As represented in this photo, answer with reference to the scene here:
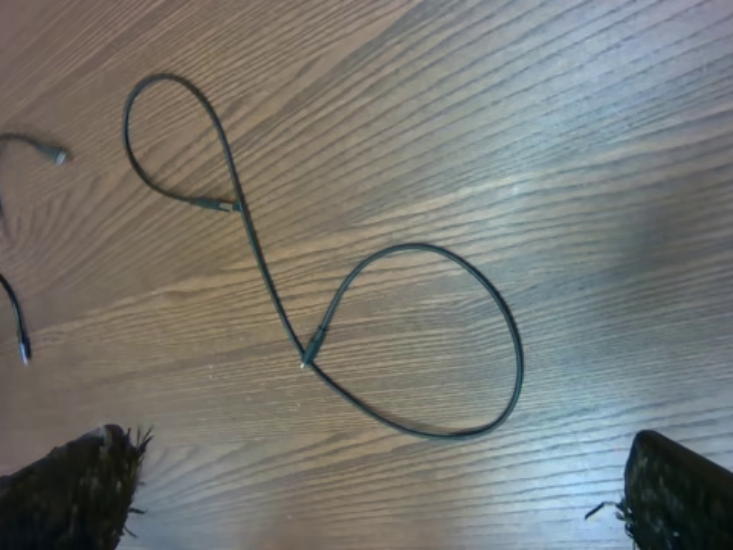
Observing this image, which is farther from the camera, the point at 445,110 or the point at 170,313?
the point at 170,313

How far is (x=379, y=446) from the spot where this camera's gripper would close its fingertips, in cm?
33.1

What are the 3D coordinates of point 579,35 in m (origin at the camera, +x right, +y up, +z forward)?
(0.122, 0.136, 0.275)

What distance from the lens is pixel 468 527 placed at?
390 mm

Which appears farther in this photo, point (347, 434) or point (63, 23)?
point (63, 23)

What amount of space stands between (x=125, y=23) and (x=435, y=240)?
12.57 inches

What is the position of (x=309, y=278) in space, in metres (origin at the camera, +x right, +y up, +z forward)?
(-0.045, -0.003, 0.398)

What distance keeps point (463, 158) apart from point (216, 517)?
44.5 centimetres

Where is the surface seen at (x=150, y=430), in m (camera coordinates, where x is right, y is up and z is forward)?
(-0.229, -0.165, 0.535)

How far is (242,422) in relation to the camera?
18.57 inches

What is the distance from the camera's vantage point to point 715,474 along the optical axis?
7.1cm

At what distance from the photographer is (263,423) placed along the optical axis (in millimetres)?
460

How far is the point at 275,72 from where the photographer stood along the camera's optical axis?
14.43 inches

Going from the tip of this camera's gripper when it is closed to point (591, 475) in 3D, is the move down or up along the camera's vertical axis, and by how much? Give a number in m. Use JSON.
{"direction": "down", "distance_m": 0.105}

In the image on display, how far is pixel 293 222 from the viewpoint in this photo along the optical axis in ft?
1.283

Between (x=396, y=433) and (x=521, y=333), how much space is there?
0.446 feet

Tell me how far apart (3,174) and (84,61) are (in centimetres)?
18.4

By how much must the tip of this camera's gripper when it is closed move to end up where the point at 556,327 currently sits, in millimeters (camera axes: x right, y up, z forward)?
(121, 0, 226)

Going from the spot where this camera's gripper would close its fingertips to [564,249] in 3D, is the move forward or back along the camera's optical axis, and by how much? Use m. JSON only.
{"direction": "forward", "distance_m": 0.212}

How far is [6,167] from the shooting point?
53.4 centimetres

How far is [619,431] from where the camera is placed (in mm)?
319

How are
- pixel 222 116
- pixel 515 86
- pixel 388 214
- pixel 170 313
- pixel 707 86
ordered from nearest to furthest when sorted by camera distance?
pixel 707 86, pixel 515 86, pixel 388 214, pixel 222 116, pixel 170 313

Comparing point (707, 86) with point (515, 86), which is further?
point (515, 86)

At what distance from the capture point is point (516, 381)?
34.2 centimetres

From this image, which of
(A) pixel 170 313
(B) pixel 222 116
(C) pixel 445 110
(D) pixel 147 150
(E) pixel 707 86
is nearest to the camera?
(E) pixel 707 86

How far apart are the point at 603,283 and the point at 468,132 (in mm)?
128

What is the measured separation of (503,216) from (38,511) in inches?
11.45
